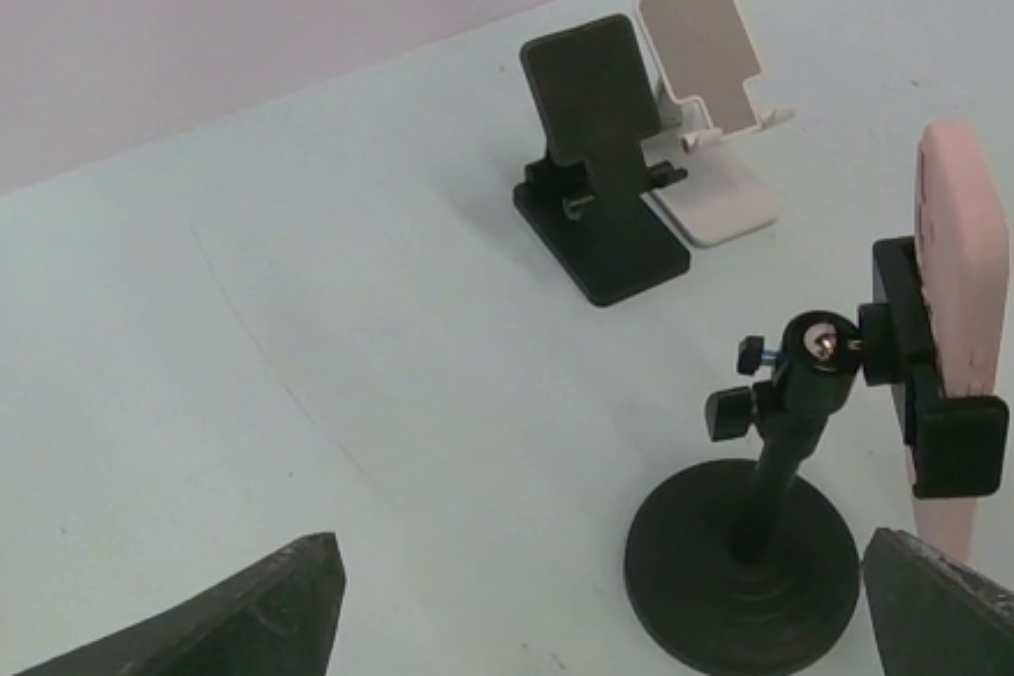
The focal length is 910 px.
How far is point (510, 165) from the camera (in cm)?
60.7
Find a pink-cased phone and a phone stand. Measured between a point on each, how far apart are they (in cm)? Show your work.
Pink-cased phone: at (959, 207), depth ≈ 23.5 cm
Phone stand: at (577, 195), depth ≈ 50.7 cm
Difference across the image ≈ 13.1 cm
Depth difference = 50.7 - 23.5 = 27.2 cm
Total distance = √(difference across the image² + depth difference²) = √(13.1² + 27.2²) = 30.2 cm
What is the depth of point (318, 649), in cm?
13.5
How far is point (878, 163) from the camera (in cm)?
61.6
